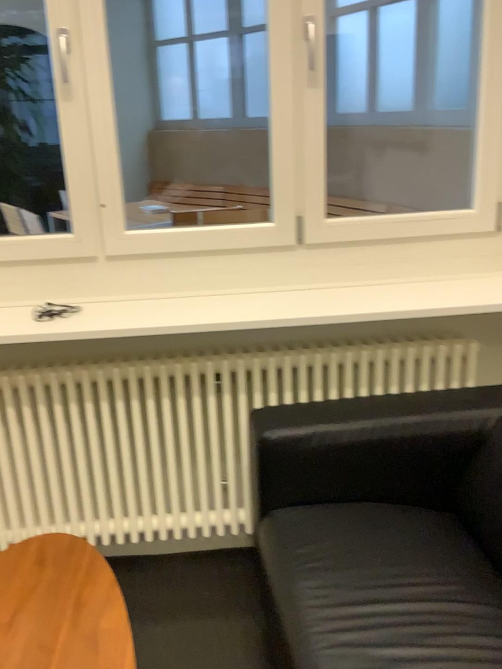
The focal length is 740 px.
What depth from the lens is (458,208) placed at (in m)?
3.06

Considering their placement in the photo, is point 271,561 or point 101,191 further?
point 101,191

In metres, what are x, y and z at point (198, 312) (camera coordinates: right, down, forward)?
(-0.15, -0.06, 2.11)

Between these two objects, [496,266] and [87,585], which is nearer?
[87,585]

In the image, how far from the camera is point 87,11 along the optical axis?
6.83 ft

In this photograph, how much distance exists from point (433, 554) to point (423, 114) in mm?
2353

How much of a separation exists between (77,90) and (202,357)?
0.84 metres

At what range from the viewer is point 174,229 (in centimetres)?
230

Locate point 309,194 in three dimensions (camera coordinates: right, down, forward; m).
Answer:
(0.18, -0.42, 2.26)

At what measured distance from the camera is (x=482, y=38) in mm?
2368

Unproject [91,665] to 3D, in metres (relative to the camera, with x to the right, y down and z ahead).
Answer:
(-0.32, 0.66, 1.45)

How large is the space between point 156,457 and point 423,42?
2381mm

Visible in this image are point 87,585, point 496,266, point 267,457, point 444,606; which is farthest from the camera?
point 496,266

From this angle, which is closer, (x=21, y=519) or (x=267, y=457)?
(x=267, y=457)

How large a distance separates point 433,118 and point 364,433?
1956 mm

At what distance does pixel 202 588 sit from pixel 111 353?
821 mm

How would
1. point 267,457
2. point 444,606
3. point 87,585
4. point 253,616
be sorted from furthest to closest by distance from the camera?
point 253,616 → point 267,457 → point 87,585 → point 444,606

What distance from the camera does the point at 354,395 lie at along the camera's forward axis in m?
2.22

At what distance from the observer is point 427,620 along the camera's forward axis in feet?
5.03

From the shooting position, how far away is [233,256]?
231 centimetres

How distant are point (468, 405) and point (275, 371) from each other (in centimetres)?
56

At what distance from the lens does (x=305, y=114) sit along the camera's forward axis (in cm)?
219

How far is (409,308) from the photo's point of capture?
2061 mm
